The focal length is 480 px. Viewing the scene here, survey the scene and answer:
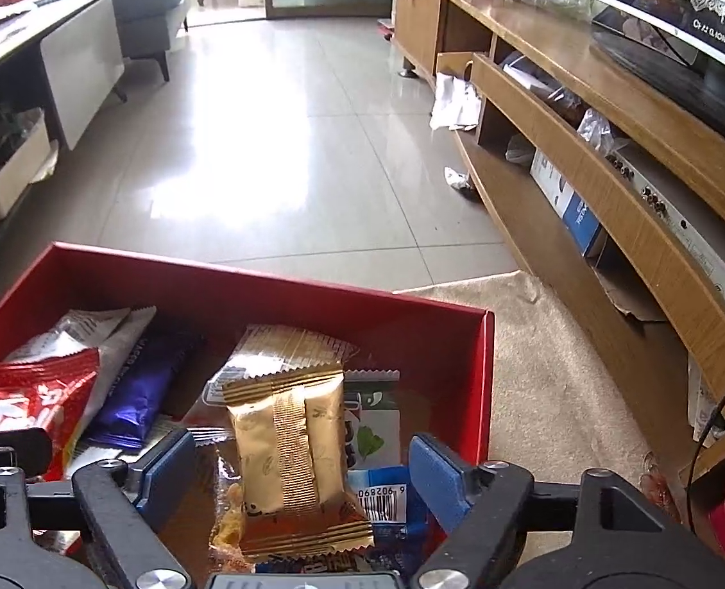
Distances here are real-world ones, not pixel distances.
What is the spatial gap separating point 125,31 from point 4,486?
1609 millimetres

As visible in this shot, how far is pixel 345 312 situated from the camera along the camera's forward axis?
0.839ft

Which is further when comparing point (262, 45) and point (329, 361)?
point (262, 45)

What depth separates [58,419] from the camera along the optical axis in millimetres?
175

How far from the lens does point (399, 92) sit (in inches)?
55.71

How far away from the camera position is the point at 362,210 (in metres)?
0.908

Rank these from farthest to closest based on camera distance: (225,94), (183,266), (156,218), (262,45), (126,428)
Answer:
1. (262,45)
2. (225,94)
3. (156,218)
4. (183,266)
5. (126,428)

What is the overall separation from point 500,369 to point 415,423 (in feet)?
0.236

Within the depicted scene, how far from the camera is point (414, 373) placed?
271 mm

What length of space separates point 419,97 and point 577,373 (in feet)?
4.169

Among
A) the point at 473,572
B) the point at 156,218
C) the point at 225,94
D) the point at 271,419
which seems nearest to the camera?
the point at 473,572

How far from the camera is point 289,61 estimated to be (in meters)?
1.603

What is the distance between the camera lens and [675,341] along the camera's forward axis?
21.64 inches

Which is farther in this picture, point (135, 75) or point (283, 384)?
point (135, 75)

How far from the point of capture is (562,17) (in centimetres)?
83.3

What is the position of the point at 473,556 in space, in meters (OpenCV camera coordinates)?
(0.017, 0.038, 0.062)

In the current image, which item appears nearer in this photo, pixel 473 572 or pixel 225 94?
pixel 473 572

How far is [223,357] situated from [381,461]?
0.147 metres

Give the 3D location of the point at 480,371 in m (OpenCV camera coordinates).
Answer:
(0.057, 0.036, 0.222)

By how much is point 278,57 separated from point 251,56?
0.376 feet

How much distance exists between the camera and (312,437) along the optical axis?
0.578 ft

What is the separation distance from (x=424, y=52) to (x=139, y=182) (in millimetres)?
826

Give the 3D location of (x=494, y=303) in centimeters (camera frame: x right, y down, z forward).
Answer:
(9.6, 0.6, 34.0)
